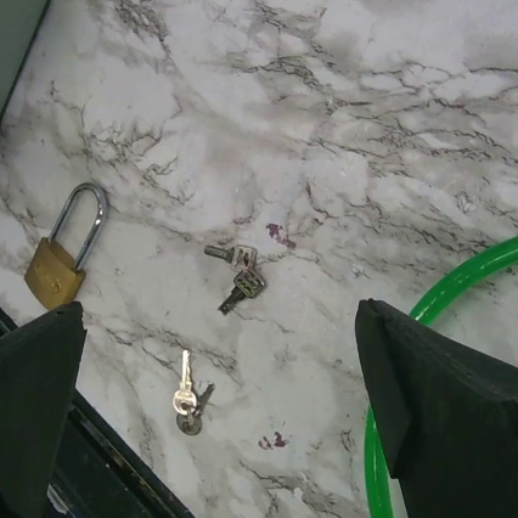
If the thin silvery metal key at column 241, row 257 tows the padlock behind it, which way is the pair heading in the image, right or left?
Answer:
right
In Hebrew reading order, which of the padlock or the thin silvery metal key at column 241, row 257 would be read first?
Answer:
the thin silvery metal key
